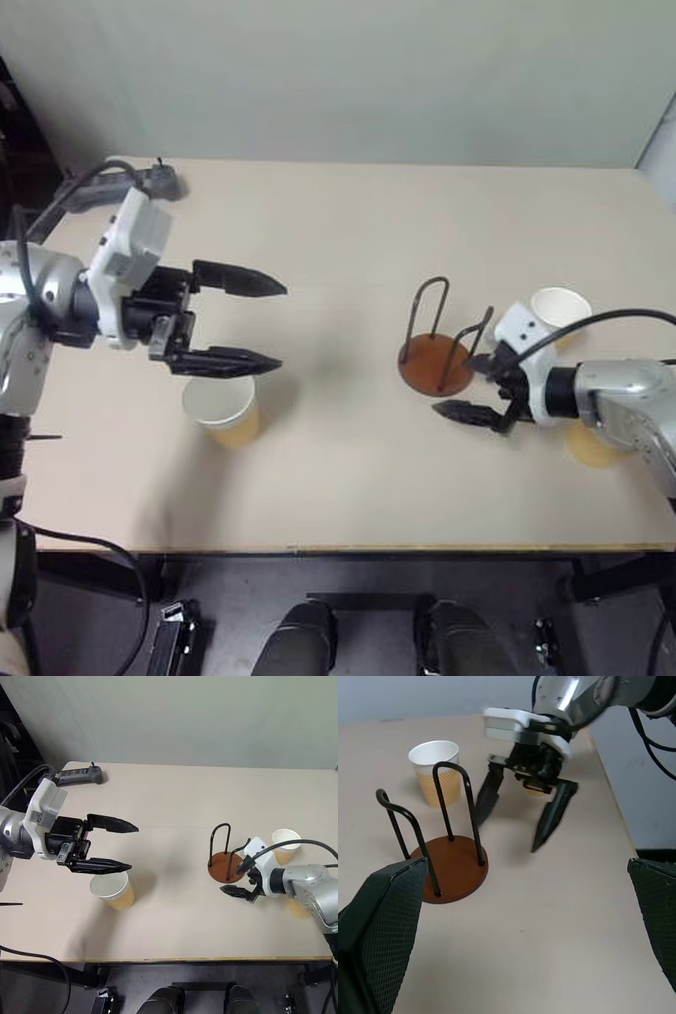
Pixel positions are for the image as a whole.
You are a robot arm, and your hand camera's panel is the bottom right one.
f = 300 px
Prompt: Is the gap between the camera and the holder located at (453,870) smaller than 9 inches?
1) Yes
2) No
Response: 2) No

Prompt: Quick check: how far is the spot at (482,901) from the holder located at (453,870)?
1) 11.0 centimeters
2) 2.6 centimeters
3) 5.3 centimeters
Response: 3) 5.3 centimeters

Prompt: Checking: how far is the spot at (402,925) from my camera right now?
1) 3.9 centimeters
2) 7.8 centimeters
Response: 2) 7.8 centimeters

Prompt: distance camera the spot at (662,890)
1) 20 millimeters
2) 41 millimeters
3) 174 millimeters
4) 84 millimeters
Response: 4) 84 millimeters

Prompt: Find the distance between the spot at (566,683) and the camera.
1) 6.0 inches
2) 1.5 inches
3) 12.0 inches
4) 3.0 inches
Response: 3) 12.0 inches

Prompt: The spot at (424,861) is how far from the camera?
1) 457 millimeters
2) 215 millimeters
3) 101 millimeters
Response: 3) 101 millimeters

